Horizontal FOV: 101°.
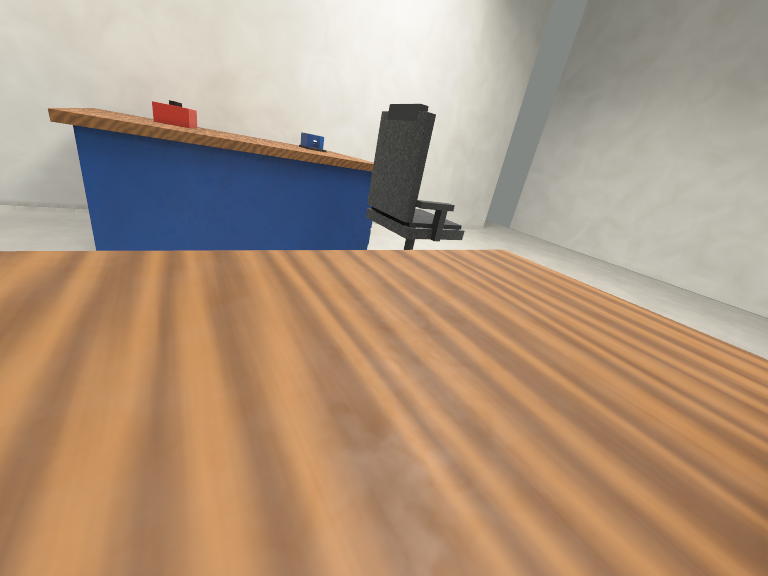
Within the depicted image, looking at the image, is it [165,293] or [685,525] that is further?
[165,293]

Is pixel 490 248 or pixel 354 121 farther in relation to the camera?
pixel 490 248

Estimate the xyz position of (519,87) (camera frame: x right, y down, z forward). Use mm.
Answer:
(2059, -3047, 4770)

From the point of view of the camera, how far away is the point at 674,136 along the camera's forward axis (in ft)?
13.947

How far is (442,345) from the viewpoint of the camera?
12.31 inches

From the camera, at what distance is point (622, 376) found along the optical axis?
322mm

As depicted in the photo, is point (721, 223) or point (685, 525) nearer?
point (685, 525)

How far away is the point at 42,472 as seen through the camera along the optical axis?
14.6cm

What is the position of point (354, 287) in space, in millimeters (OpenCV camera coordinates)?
(-38, -1, 402)

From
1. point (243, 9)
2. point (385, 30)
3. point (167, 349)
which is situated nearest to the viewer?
point (167, 349)

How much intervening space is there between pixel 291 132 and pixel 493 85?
10.031 ft

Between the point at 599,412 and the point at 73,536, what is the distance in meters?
0.334

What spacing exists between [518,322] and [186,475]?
363mm

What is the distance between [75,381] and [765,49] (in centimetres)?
628.0

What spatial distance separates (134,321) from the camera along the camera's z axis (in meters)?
0.259

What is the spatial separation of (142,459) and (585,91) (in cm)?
684.5

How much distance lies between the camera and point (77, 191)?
107.38 inches

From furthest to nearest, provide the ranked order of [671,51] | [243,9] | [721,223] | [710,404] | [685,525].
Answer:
[671,51]
[721,223]
[243,9]
[710,404]
[685,525]

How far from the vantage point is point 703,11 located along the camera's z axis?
394.6 centimetres

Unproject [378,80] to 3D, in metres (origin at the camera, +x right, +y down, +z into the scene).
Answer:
(-0.064, -2.411, 3.647)

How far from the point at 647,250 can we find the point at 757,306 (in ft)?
4.227

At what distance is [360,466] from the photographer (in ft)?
0.584

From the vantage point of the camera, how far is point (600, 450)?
0.223m
